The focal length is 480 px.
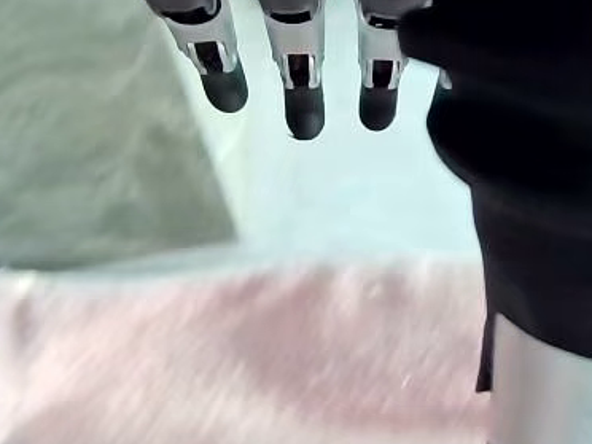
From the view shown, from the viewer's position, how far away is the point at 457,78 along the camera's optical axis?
5.6cm

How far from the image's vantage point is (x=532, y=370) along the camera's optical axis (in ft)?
0.224

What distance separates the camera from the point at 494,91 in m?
0.052

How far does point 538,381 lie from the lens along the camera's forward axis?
0.224 ft

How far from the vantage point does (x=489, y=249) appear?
66 millimetres

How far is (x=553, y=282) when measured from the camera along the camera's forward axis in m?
0.058

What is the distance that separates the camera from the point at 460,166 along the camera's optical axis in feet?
0.204

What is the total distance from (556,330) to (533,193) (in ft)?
0.070

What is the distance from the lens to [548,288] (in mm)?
59

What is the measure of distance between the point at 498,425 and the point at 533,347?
0.023 m

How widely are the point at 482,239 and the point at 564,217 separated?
0.016 metres

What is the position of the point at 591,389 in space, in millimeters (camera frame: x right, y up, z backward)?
(41, -23, -64)

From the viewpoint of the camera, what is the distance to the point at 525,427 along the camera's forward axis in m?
0.074

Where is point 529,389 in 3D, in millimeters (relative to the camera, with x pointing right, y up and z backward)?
(35, -25, -71)

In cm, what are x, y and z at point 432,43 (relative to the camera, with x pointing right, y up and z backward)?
(1.7, 2.2, -5.6)
